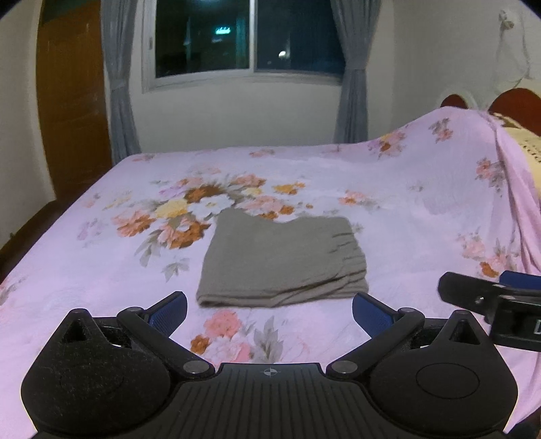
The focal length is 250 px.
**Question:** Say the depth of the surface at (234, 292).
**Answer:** 40.0 centimeters from the camera.

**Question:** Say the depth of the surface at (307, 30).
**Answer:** 154.0 centimeters from the camera.

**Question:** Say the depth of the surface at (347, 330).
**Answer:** 35.9 centimeters from the camera.

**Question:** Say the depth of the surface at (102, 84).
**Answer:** 146.3 centimeters from the camera.

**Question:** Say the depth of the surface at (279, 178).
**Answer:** 88.7 centimeters from the camera.

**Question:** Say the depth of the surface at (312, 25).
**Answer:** 151.6 centimeters from the camera.

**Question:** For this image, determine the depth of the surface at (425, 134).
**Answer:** Around 77.5 centimeters.

